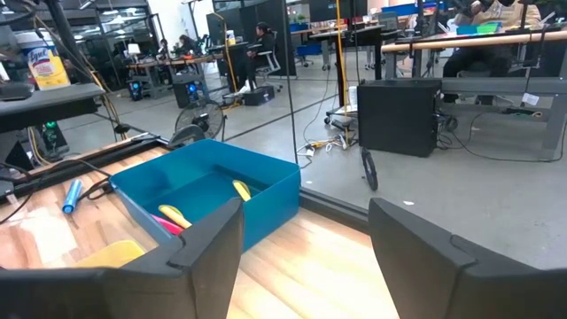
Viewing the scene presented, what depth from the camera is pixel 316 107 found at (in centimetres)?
404.0

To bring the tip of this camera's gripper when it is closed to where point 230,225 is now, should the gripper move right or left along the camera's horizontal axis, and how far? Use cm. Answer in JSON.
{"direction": "left", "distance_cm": 2.5}

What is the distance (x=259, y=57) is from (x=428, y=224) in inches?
211.22

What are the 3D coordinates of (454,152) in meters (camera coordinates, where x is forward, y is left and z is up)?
(2.332, -1.422, 0.075)

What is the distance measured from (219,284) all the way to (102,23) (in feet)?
22.286

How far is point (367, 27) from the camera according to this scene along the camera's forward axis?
8.346ft

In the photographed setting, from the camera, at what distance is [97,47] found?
214.29 inches

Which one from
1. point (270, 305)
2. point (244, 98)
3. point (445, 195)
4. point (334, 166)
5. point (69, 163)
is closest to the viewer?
point (270, 305)

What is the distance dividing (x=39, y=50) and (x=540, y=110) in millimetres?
2996

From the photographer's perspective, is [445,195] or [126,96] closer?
[445,195]

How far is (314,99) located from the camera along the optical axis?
4.463m

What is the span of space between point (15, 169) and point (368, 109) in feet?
7.395

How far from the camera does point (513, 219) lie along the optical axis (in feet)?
5.151

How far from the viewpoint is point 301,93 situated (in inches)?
195.99

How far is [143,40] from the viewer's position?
17.650 feet

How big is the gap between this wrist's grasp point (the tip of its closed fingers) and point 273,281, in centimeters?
22.2

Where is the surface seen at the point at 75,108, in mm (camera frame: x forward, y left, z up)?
(884, 635, 166)

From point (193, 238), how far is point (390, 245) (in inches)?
2.32

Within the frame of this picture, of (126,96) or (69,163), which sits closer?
(69,163)

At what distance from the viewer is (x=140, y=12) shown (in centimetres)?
523.7

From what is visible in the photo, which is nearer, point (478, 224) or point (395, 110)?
point (478, 224)

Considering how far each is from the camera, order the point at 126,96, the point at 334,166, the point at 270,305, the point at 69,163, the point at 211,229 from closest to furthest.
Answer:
the point at 211,229 → the point at 270,305 → the point at 69,163 → the point at 334,166 → the point at 126,96

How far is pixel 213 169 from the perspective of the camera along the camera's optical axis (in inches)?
22.19

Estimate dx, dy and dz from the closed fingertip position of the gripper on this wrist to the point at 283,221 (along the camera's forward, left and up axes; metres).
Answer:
(0.275, 0.007, -0.062)

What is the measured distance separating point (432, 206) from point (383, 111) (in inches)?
35.44

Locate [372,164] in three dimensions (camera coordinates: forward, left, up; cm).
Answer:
(209.0, -66.7, -1.7)

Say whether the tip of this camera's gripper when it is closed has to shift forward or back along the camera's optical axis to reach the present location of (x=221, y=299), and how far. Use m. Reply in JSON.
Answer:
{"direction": "back", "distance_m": 0.032}
